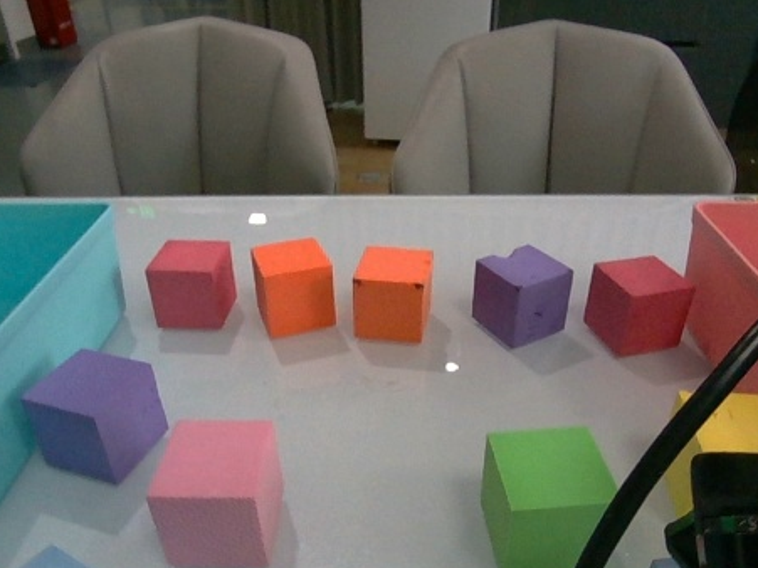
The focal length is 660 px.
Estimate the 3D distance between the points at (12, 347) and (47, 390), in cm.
3.5
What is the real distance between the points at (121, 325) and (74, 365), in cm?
15.2
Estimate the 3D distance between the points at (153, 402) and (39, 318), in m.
0.095
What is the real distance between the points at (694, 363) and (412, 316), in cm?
24.1
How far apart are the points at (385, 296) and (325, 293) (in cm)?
5.8
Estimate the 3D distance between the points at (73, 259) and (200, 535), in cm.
26.2
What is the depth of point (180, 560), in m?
0.378
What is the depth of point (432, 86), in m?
0.987
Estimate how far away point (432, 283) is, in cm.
59.8
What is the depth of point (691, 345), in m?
0.562
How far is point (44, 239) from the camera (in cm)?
57.6
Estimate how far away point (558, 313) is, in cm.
57.3
